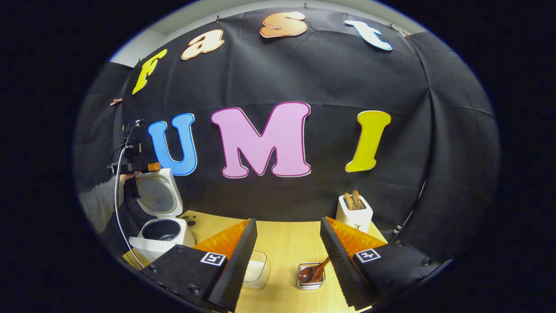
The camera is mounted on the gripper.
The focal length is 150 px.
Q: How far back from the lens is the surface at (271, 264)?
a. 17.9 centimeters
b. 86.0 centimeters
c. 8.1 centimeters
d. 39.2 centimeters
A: d
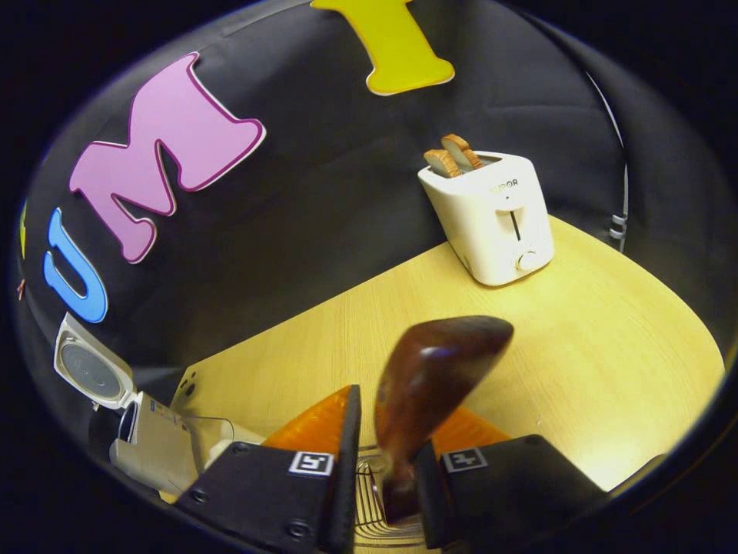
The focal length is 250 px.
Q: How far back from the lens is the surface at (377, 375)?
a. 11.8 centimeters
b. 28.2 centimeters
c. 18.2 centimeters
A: b
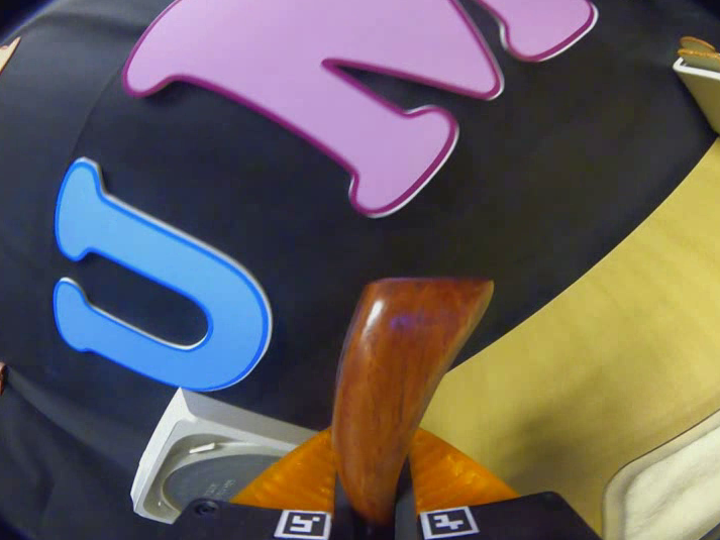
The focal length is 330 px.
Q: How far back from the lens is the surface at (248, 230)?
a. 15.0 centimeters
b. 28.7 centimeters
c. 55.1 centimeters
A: b
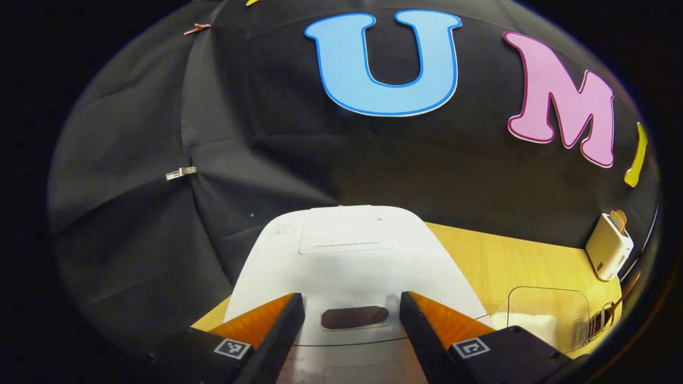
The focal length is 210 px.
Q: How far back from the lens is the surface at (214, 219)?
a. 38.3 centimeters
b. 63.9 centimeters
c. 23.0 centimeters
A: b
